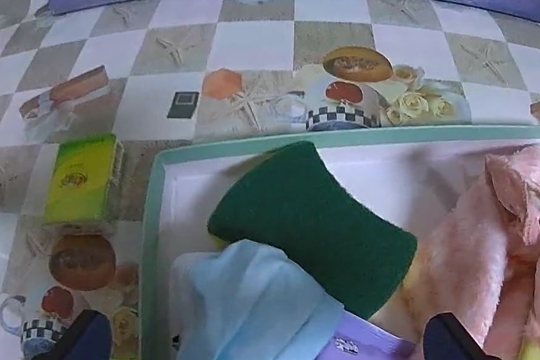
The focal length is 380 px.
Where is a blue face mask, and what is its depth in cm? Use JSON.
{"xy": [251, 341], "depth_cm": 13.4}
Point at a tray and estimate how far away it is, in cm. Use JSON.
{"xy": [150, 262], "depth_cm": 19.3}
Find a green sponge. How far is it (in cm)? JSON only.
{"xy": [312, 225], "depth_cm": 18.6}
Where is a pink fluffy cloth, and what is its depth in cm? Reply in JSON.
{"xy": [502, 262], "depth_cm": 15.0}
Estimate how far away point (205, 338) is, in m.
0.135
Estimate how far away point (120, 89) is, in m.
0.279
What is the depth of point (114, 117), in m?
0.267
